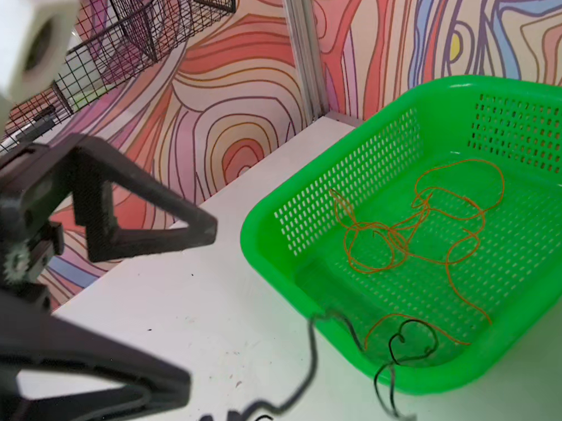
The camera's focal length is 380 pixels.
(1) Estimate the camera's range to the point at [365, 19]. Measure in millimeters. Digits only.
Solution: 620
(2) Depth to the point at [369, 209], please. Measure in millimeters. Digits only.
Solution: 534
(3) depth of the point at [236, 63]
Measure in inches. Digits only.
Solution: 26.2
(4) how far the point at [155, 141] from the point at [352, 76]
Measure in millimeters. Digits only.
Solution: 366
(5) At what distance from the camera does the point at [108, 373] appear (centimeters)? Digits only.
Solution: 10.9
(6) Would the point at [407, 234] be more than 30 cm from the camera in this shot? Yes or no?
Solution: yes
